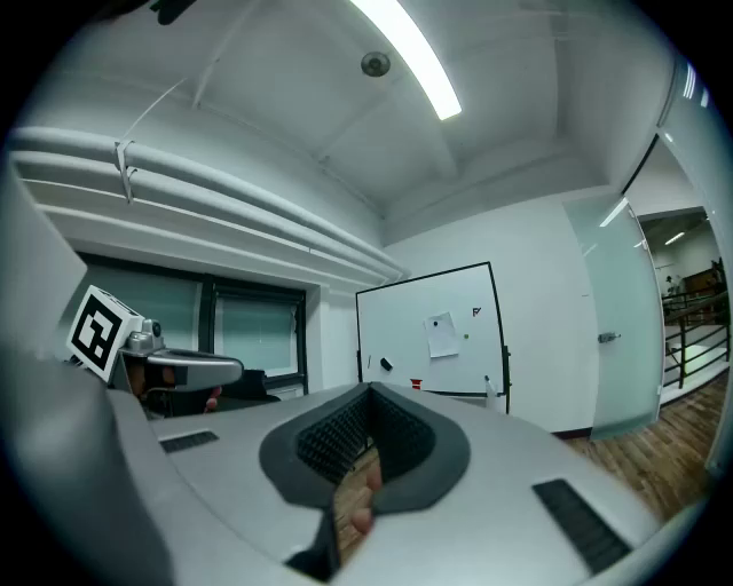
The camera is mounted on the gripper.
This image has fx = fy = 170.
Pixel (416, 150) closer than the sheet at (443, 334)? Reply YES or NO.

NO

depth from camera for pixel (297, 386)
A rough figure will do. Don't use digits.

one hundred fifty-four centimetres

I want the one farther from the camera, pixel (432, 219) or pixel (354, 268).

pixel (432, 219)

From this vantage point, how far off is pixel (222, 285)? A rough figure will do. Don't use digits.

one hundred fifteen centimetres

